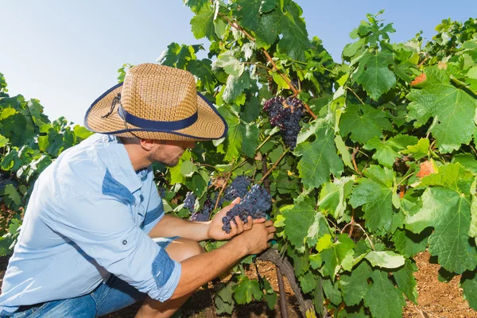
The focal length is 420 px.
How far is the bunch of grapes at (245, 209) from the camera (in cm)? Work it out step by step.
Endpoints: (267, 190), (226, 232)
Actual span ~ 31.4 cm
Apparent span = sqrt((267 - 226)**2 + (232 - 190)**2) = 59 px
Depth = focal length * actual span / apparent span = 420 * 31.4 / 59 = 223.5 cm
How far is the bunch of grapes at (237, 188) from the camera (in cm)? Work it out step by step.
Endpoints: (248, 176), (227, 200)
Actual span ~ 19.2 cm
Apparent span = sqrt((248 - 227)**2 + (200 - 176)**2) = 32 px
Depth = focal length * actual span / apparent span = 420 * 19.2 / 32 = 252.0 cm
